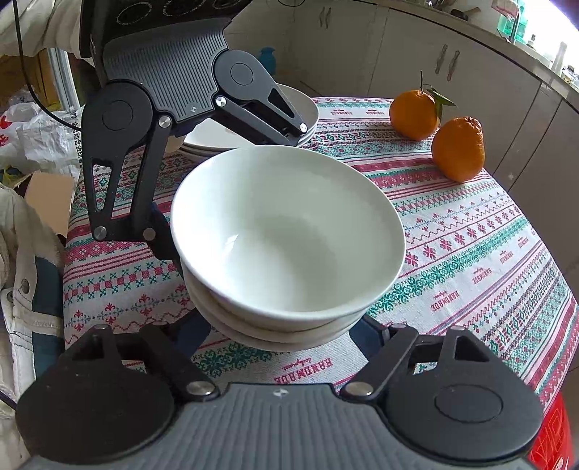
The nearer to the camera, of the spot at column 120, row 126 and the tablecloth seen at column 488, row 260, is the spot at column 120, row 126.
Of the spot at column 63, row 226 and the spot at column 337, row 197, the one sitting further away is the spot at column 63, row 226.
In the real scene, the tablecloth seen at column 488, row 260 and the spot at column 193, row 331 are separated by 30.5 cm, point to point.
